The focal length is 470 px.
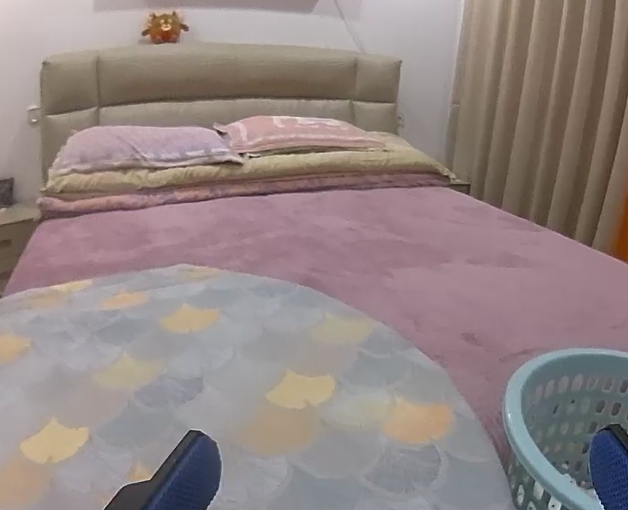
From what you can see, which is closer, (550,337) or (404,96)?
(550,337)

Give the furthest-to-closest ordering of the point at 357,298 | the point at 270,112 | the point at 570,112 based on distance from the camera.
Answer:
the point at 270,112
the point at 570,112
the point at 357,298

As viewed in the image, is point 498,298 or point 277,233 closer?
point 498,298

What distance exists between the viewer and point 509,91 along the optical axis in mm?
2246

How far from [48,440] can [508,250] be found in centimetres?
123.5

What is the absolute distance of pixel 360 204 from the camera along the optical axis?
1.66m

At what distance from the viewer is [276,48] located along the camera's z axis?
2239 millimetres

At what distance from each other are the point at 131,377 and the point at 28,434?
0.10 metres

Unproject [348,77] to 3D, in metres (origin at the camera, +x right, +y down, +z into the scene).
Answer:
(0.151, -0.954, 2.374)

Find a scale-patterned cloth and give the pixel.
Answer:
(117, 415)

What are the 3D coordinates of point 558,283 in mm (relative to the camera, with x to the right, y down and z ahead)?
(594, 61, 1029)

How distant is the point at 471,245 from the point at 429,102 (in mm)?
1760

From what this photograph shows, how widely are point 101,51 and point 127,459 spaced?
2172 mm

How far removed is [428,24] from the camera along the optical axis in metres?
2.58

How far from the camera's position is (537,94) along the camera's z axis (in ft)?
6.80

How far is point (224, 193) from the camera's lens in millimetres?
1672

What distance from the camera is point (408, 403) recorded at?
331 mm

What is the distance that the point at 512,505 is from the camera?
0.24 m
